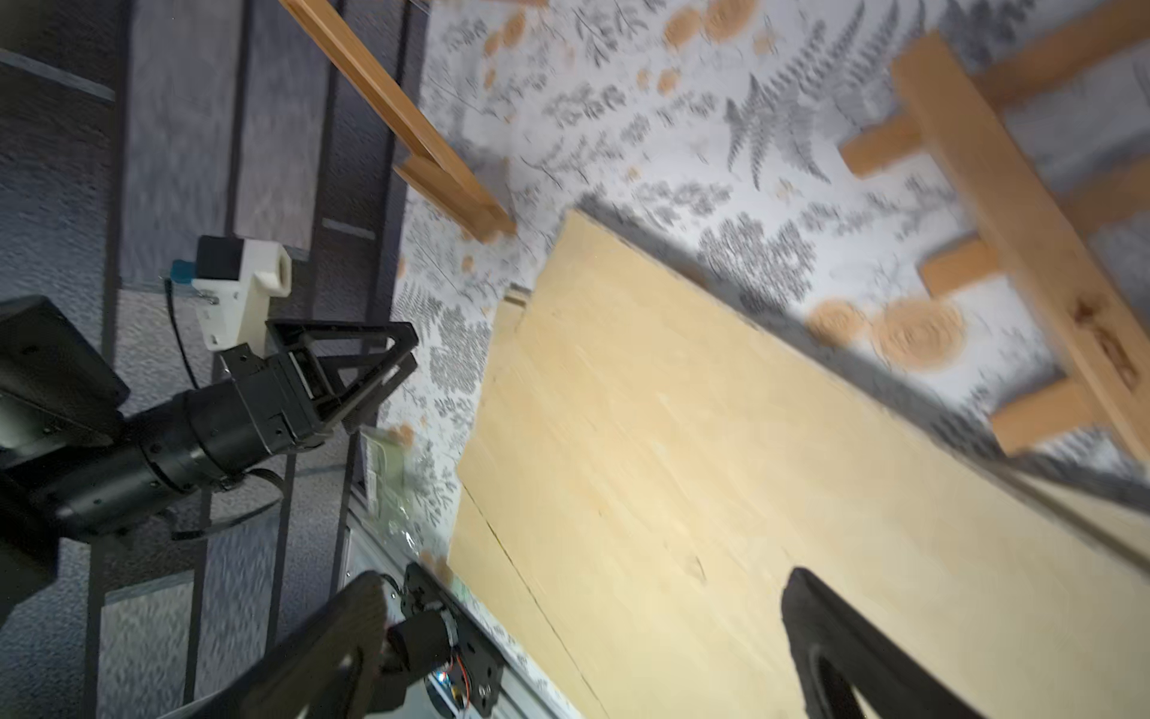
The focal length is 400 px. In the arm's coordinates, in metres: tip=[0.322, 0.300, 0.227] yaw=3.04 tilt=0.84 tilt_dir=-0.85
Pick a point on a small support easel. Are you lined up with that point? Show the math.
Small support easel: at (1028, 243)
Going straight down, the gripper lands at: (787, 470)
Gap right in the picture: about 0.102 m
Gap up in the picture: about 0.105 m
Picture right, in the arm's axes = (cos(yaw), sin(yaw)) = (cos(3.04), sin(3.04)) = (-0.995, 0.101)
Picture up, in the arm's axes = (-sin(yaw), cos(yaw)) = (-0.101, -0.995)
Move = gap right * picture right + gap up * picture up = 0.102 * (-0.995, 0.101) + 0.105 * (-0.101, -0.995) = (-0.112, -0.094) m
Target = tip + move = (0.322, 0.300) + (-0.112, -0.094) = (0.210, 0.206) m
Length of the move = sqrt((-0.112)^2 + (-0.094)^2) = 0.146 m
Lined up (within 0.02 m)? 0.146 >= 0.02, so no
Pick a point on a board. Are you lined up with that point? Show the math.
Board: at (677, 462)
Going straight down, the gripper lands at: (787, 470)
Gap right in the picture: about -0.073 m
Gap up in the picture: about -0.004 m
Picture right, in the arm's axes = (cos(yaw), sin(yaw)) = (cos(3.04), sin(3.04)) = (-0.995, 0.101)
Picture up, in the arm's axes = (-sin(yaw), cos(yaw)) = (-0.101, -0.995)
Move = gap right * picture right + gap up * picture up = -0.073 * (-0.995, 0.101) + (-0.004) * (-0.101, -0.995) = (0.073, -0.003) m
Target = tip + move = (0.322, 0.300) + (0.073, -0.003) = (0.395, 0.297) m
Length of the move = sqrt(0.073^2 + (-0.003)^2) = 0.073 m
Lined up (within 0.02 m)? 0.073 >= 0.02, so no
